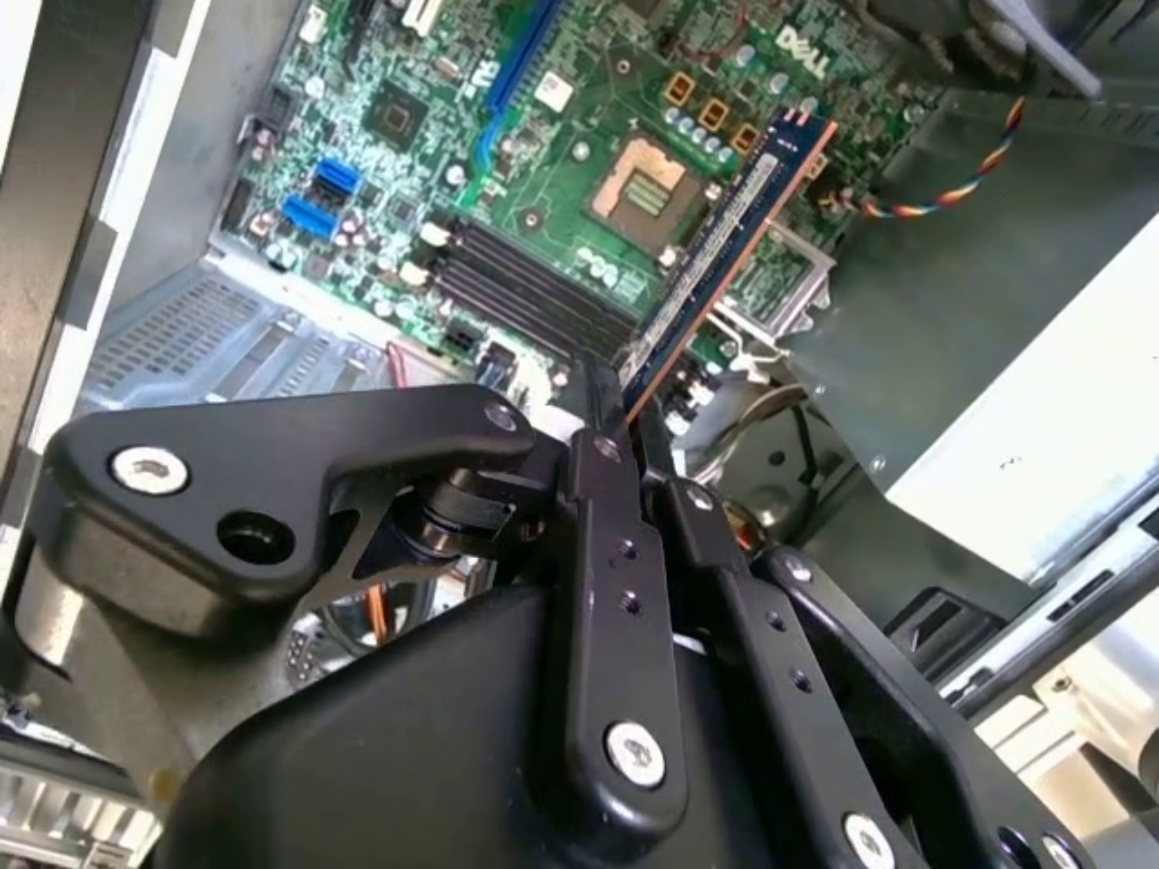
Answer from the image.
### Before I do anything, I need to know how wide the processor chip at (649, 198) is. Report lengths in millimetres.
44 millimeters.

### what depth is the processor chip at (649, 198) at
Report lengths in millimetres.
328 millimeters.

